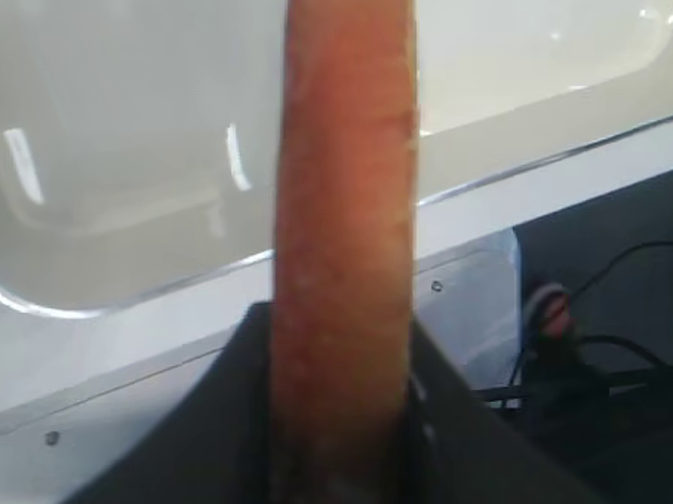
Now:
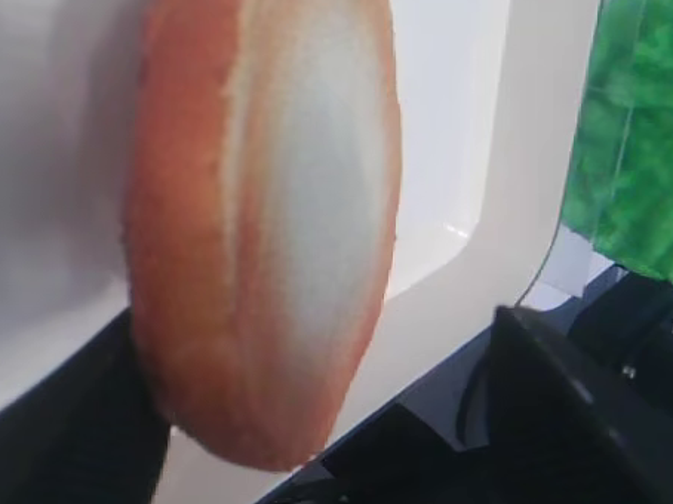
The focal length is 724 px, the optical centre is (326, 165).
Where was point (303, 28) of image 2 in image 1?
out of view
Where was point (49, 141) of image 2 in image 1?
out of view
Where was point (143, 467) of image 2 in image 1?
on the gripper
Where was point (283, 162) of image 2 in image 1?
out of view
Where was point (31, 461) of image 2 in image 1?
on the gripper
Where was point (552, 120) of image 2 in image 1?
out of view
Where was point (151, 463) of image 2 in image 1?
on the gripper
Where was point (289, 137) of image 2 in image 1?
out of view
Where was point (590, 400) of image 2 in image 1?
on the gripper
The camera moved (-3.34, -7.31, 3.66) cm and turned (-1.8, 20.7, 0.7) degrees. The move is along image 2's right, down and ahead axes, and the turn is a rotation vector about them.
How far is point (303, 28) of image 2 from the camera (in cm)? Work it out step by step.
Match in image 1: out of view, so can't triangulate
Depth ≈ 10.7 cm
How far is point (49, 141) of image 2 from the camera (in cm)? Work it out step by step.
Match in image 1: out of view, so can't triangulate
Depth ≈ 12.9 cm
